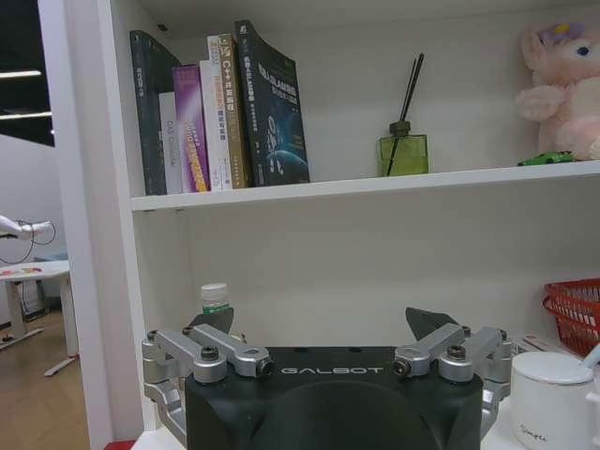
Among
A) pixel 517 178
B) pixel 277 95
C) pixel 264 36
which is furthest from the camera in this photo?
pixel 264 36

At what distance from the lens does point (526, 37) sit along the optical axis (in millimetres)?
703

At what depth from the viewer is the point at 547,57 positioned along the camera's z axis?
66.4cm

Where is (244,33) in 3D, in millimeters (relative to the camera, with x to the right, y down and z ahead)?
(-85, -292, 542)

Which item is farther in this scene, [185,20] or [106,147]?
[106,147]

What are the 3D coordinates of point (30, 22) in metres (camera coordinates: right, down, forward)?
(-3.403, -2.622, 4.607)

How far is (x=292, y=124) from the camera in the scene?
684 millimetres

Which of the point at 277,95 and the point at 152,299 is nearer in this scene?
the point at 152,299

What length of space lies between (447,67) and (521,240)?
381 millimetres

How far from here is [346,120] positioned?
0.742m

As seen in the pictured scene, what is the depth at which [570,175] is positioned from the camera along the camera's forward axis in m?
0.514

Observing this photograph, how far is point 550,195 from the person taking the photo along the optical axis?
0.747 m

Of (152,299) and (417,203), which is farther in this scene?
(417,203)

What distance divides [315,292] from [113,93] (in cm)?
50.1

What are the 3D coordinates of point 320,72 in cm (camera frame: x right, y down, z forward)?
(3.7, -31.6, 73.5)

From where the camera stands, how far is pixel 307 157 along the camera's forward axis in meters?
0.735

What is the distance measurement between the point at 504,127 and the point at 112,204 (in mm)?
818

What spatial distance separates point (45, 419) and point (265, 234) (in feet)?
7.050

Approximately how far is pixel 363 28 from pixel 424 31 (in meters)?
0.121

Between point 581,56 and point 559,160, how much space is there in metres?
0.224

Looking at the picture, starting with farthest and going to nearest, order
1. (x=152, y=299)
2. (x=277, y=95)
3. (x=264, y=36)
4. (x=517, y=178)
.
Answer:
(x=264, y=36), (x=277, y=95), (x=152, y=299), (x=517, y=178)

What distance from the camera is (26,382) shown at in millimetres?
2546

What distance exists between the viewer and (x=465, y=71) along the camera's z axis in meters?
0.734
